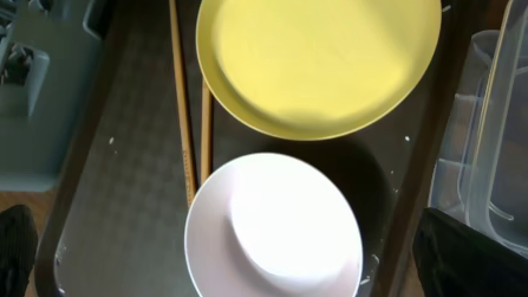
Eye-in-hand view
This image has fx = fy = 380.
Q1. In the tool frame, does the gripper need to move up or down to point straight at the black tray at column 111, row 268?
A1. down

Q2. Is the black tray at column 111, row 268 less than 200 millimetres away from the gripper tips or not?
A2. no

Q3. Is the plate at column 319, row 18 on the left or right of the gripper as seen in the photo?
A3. right

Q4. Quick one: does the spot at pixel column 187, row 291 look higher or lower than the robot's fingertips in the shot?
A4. lower

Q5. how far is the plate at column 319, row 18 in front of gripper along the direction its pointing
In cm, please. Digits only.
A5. 23.9

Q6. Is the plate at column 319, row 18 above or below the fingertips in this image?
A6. above

